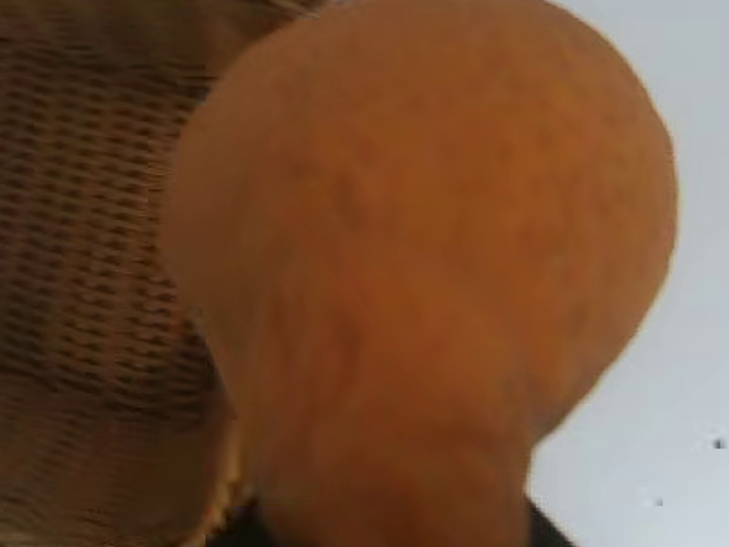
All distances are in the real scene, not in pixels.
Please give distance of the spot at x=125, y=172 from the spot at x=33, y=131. They're about 3.9 cm apart.
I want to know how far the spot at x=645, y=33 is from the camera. That's 36.2 cm.
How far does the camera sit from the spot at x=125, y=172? Close to 34.7 cm.
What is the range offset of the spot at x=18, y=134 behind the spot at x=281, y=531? My estimate is 26.8 cm.
